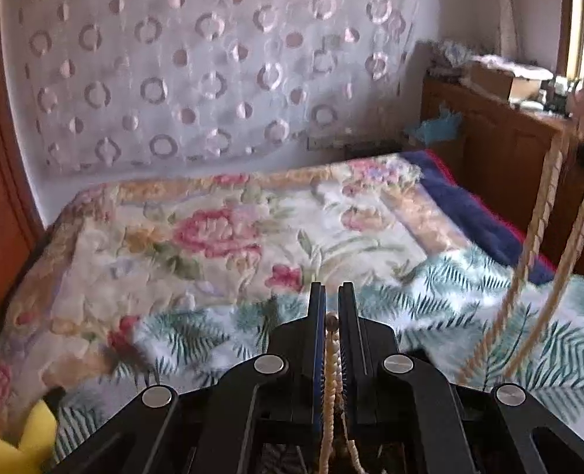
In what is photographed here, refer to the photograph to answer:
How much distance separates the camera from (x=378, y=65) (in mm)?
1885

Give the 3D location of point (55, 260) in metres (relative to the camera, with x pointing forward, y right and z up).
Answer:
(0.892, -0.696, -0.083)

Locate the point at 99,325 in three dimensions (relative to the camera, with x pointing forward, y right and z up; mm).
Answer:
(715, -437, -206)

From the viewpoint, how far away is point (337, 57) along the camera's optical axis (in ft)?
5.998

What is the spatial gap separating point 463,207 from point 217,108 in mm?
1384

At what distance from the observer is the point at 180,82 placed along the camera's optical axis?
1.736 metres

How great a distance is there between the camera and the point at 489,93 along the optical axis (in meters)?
1.529

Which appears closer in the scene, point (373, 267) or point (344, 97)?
point (373, 267)

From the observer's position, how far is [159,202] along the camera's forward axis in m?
1.210

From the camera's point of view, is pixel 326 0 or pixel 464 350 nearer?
pixel 464 350

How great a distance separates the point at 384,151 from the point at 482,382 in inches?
78.06

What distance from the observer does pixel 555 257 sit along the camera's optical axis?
1300mm

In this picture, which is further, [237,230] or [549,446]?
[237,230]

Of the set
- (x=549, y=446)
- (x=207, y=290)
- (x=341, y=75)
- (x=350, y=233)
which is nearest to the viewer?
(x=549, y=446)

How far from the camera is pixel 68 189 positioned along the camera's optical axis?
6.155 ft

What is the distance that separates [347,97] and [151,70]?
1.122m

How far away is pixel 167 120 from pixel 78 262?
46.95 inches

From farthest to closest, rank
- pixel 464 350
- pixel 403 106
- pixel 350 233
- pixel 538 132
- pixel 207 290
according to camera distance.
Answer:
pixel 403 106, pixel 538 132, pixel 350 233, pixel 207 290, pixel 464 350

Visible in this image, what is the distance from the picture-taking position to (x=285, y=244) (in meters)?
1.011

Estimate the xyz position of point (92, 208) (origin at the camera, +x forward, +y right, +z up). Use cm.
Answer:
(111.4, -69.5, 8.4)

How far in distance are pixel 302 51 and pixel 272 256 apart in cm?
134.7

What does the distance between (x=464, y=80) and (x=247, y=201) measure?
1.424m

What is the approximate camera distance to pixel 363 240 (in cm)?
100.4
